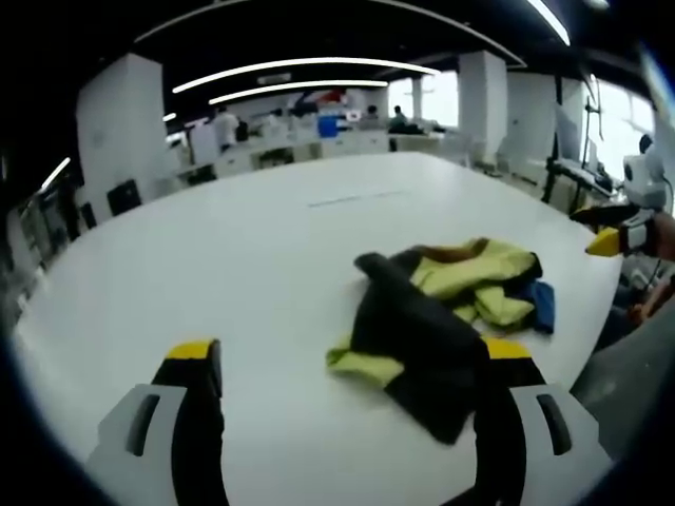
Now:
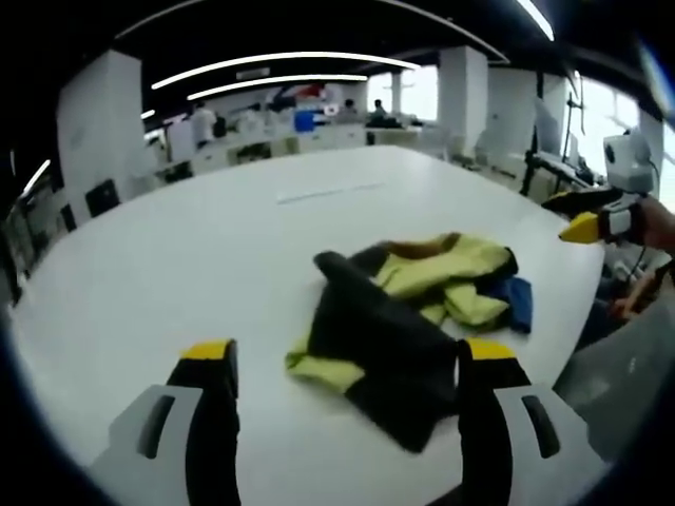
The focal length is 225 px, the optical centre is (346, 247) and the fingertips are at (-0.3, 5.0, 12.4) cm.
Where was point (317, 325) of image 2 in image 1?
[360, 322]
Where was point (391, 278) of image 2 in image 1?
[426, 281]
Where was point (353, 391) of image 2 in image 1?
[393, 386]
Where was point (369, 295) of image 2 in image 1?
[409, 295]
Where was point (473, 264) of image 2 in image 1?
[501, 267]
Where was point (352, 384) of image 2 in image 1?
[393, 379]
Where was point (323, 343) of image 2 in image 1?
[365, 340]
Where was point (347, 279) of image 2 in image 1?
[389, 278]
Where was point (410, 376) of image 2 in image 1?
[447, 371]
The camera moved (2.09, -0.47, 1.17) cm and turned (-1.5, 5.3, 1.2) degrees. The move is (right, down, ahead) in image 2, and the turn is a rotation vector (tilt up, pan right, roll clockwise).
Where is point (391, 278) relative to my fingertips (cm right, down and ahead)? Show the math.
In image 1: (426, 281)
Lens distortion: too large to triangulate
Depth by eye ~ 25.4 cm
Right of the camera ~ 5.3 cm
Down from the camera ~ 3.6 cm
Offset = (right, down, depth) - fingertips = (5.3, 3.6, 25.4) - (-0.3, 5.0, 12.4) = (5.6, -1.4, 13.0) cm
Between the fingers? no
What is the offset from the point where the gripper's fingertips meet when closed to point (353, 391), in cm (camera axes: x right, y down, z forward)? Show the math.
In image 1: (393, 386)
Lens distortion: too large to triangulate
Depth by eye ~ 14.9 cm
Right of the camera ~ 0.6 cm
Down from the camera ~ 11.3 cm
Offset = (right, down, depth) - fingertips = (0.6, 11.3, 14.9) - (-0.3, 5.0, 12.4) = (0.9, 6.3, 2.5) cm
Between the fingers? no
